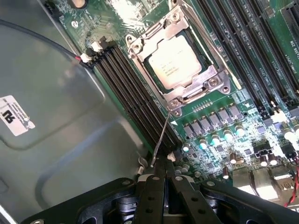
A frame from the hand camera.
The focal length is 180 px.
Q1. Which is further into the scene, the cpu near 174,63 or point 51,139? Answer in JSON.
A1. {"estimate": "cpu near 174,63"}

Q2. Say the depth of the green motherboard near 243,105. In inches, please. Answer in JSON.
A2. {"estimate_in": 7.1}

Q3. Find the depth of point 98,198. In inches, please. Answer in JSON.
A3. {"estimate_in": 3.4}

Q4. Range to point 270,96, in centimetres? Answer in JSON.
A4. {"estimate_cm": 16.5}

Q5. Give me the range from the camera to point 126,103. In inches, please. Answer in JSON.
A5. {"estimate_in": 8.8}

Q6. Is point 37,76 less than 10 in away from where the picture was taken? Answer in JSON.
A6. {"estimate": true}

